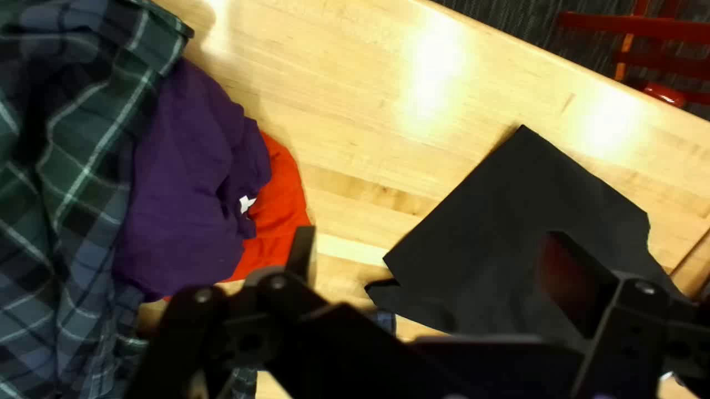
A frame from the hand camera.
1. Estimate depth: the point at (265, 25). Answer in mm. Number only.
351
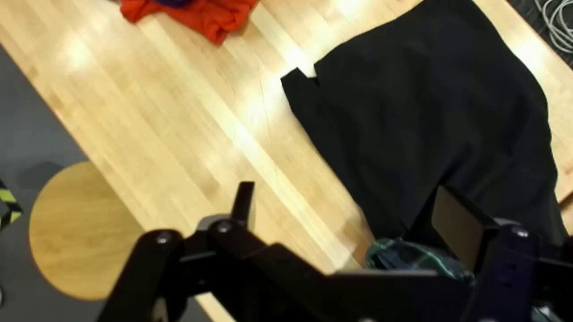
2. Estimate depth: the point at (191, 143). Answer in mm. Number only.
462
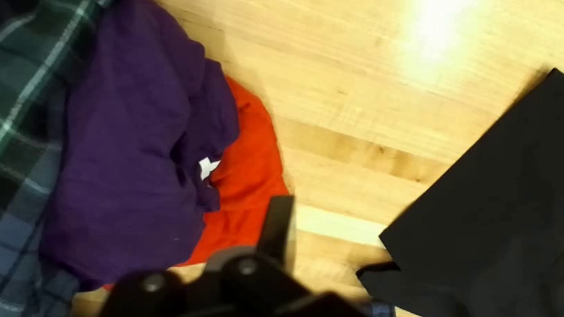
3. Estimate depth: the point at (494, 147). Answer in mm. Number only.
439
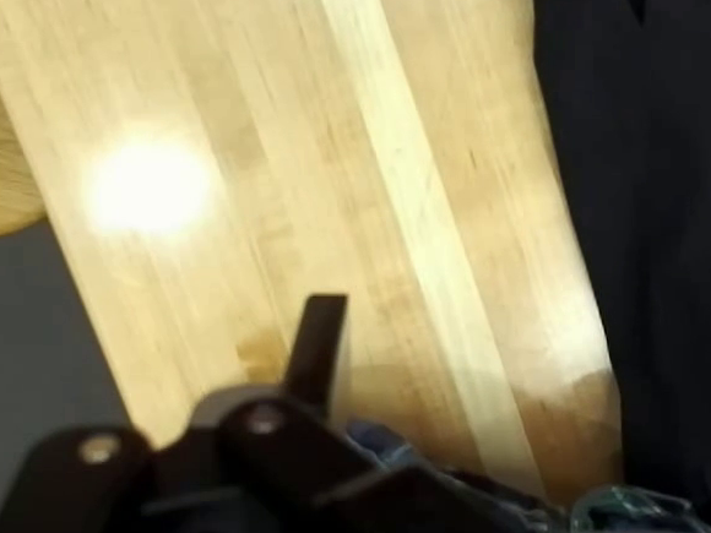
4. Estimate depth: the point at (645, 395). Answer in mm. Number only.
400
